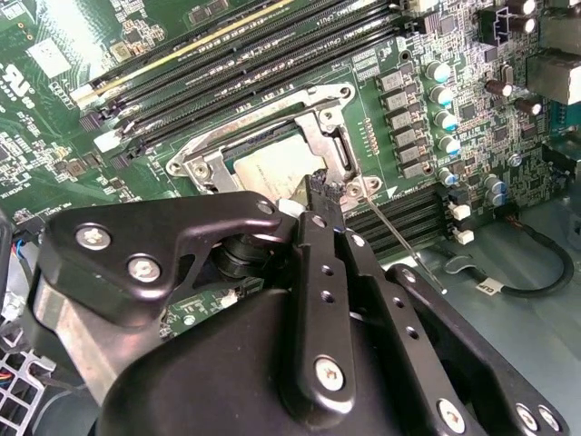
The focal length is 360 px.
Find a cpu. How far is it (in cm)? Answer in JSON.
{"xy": [270, 170], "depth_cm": 18.5}
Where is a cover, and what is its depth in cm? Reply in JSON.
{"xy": [314, 133], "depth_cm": 17.8}
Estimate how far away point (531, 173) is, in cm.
21.5
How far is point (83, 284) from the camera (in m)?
0.07
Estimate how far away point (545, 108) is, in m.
0.19
